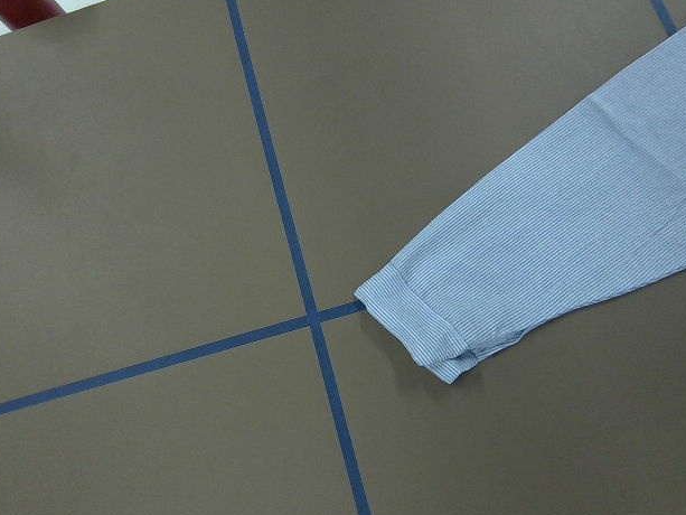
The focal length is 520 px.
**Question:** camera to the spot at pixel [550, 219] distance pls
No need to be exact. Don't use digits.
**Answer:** forty-six centimetres

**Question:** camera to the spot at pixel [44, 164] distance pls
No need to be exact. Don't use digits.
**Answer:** fifty-two centimetres

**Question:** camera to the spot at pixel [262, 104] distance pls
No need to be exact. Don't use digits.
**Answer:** fifty-two centimetres

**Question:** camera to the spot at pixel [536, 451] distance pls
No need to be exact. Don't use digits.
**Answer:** forty-two centimetres

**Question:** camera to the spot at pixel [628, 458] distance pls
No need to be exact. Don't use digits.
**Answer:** forty-one centimetres

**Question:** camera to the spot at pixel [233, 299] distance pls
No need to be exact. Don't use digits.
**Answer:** forty-seven centimetres

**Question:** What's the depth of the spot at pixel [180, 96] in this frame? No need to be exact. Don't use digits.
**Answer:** fifty-three centimetres

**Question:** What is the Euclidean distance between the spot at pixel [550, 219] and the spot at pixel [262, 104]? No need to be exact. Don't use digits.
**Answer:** twenty-nine centimetres

